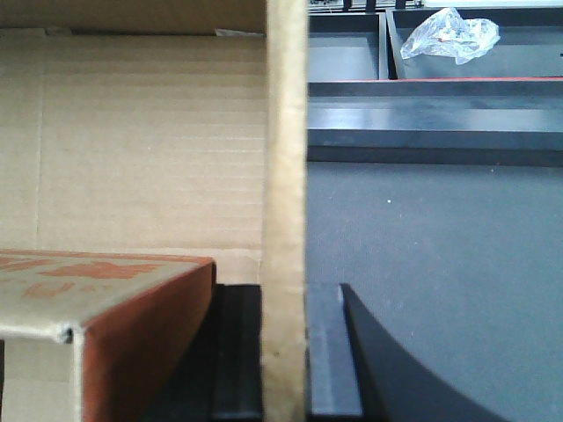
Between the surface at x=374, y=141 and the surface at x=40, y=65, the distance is 52 cm.
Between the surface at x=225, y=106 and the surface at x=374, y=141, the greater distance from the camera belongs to the surface at x=374, y=141.
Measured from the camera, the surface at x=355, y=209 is 70 cm away.
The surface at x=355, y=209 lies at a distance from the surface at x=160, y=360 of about 60 cm.
